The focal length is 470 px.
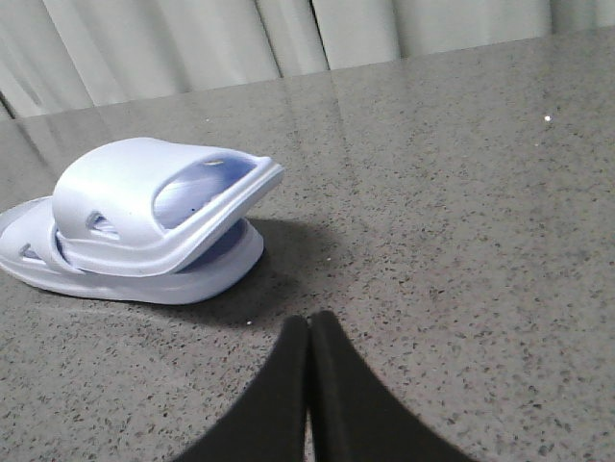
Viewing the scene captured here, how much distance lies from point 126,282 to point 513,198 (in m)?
0.251

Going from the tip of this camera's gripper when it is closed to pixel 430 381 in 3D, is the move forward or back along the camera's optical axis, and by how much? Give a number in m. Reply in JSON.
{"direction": "forward", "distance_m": 0.092}

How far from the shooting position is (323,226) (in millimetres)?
331

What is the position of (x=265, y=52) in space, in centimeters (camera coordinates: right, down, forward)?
(-6.3, -23.2, 65.0)

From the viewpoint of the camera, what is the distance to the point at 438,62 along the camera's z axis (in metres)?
0.540

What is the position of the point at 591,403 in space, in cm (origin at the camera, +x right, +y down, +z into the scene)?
(10.8, 7.0, 18.2)

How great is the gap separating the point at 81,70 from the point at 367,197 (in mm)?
639

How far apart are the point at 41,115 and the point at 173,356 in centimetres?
79.8

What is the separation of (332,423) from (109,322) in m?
0.275

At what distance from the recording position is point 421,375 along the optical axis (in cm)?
21.2

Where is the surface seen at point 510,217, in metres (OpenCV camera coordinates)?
(0.120, -0.002, 0.285)

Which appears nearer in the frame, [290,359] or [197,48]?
[290,359]

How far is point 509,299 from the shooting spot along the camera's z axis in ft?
0.768

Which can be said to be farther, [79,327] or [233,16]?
[233,16]

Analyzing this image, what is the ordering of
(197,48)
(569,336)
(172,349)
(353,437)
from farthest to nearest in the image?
1. (197,48)
2. (172,349)
3. (569,336)
4. (353,437)

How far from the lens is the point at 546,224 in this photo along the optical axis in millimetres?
271

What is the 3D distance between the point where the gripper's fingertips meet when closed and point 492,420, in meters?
0.110

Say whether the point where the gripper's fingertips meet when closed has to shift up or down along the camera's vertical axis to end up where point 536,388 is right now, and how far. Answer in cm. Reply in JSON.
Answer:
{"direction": "down", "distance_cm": 3.6}

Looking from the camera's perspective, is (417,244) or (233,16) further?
(233,16)

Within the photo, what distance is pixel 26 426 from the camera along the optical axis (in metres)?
0.252

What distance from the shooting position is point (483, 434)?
0.604 ft

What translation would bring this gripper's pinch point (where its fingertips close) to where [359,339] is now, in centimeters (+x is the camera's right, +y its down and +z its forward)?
(2.4, 2.8, 12.2)

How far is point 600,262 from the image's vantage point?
23.8cm

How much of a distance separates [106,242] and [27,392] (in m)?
0.098

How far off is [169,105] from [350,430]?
0.704m

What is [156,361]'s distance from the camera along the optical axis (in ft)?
0.873

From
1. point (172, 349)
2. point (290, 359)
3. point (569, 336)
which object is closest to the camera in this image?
point (290, 359)
